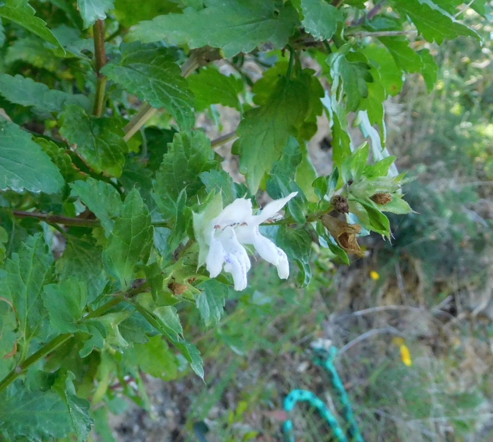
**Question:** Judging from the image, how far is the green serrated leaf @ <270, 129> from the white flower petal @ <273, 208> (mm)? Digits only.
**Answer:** 42

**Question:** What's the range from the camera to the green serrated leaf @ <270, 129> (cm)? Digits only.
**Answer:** 16.1

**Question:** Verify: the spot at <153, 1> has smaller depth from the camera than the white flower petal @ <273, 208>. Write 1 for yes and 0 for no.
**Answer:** 0

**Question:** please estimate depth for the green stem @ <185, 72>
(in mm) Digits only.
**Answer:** 166

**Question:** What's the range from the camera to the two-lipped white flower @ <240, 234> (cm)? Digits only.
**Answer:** 12.1

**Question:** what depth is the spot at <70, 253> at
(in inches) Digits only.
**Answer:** 6.1

